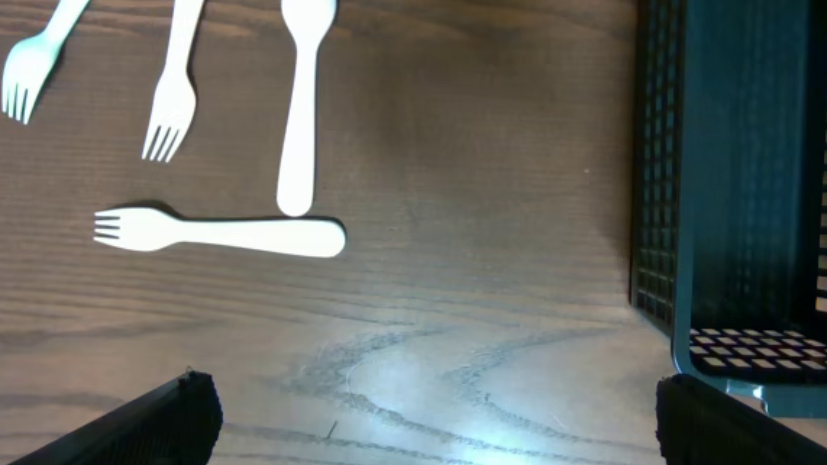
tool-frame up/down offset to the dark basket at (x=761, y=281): 8.4 centimeters down.
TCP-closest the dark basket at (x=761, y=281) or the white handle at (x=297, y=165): The white handle.
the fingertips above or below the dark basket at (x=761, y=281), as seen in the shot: Below.
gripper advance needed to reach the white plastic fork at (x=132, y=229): 19.4 centimeters.
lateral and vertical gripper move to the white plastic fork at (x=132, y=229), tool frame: 18.8 centimeters left and 5.6 centimeters down.
